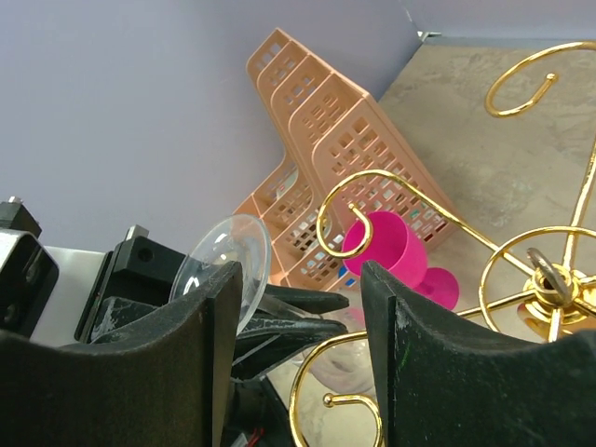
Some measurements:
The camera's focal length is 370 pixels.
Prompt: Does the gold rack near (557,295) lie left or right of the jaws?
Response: Right.

